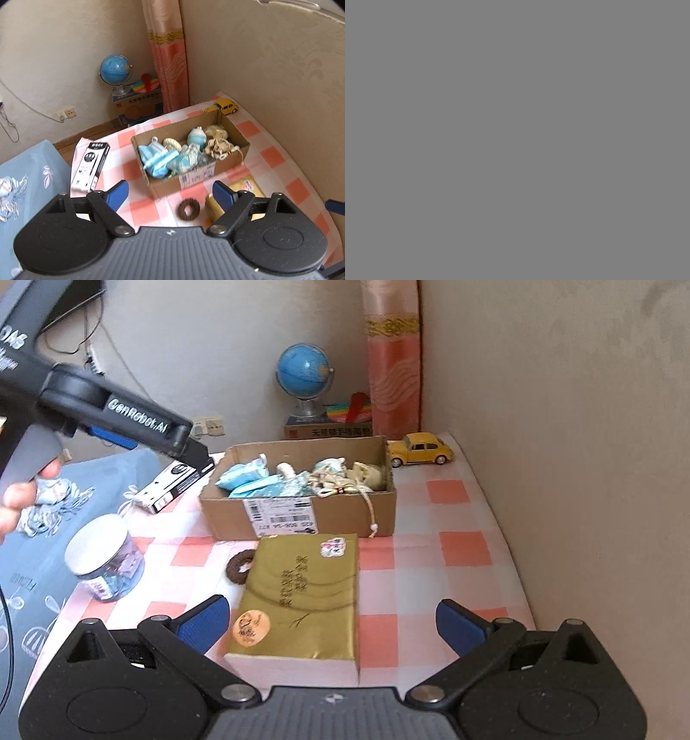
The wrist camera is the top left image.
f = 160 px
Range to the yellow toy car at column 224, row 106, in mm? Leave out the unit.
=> 448
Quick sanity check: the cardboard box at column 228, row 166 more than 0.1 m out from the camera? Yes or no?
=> Yes.
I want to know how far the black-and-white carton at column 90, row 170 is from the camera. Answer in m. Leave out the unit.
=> 0.371
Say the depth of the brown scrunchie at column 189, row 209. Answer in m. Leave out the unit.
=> 0.296
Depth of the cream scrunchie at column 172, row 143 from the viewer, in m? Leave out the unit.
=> 0.364
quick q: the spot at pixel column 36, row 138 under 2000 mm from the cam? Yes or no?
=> Yes.
